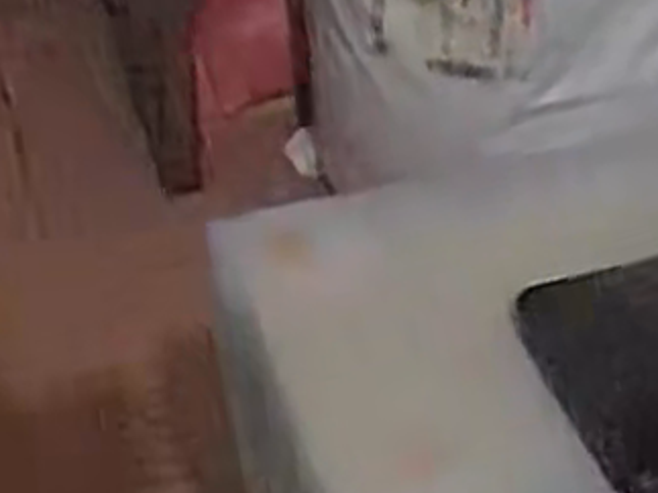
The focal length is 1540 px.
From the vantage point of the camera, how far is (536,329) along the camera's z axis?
16.93 inches

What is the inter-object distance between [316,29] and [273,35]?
9.9 centimetres

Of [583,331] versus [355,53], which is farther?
[355,53]

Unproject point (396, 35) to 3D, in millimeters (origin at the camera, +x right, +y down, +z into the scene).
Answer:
(45, -140, 1024)

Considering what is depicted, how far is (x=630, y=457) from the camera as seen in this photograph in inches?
15.76

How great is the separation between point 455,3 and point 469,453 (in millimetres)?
633

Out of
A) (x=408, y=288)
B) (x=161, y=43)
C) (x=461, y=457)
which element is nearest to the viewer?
(x=461, y=457)

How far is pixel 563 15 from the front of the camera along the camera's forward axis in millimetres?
1011

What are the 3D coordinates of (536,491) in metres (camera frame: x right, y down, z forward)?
(0.053, 0.063, 0.394)

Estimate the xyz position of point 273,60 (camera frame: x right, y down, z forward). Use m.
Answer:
(-0.041, -0.141, 1.173)

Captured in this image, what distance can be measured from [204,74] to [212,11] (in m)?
0.06

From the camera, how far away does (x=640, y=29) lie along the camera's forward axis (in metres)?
1.03

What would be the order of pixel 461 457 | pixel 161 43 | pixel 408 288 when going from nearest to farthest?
pixel 461 457
pixel 408 288
pixel 161 43

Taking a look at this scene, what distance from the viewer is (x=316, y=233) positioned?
459 millimetres

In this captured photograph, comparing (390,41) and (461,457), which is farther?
(390,41)

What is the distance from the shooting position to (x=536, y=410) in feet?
1.35

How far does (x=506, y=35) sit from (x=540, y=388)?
62.7cm

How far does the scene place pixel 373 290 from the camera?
443 millimetres

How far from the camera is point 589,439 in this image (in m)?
0.41

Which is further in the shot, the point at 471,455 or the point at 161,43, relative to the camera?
the point at 161,43

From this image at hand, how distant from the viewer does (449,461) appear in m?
0.40

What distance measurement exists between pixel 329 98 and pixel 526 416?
69.6 cm

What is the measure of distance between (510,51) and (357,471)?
2.211 ft
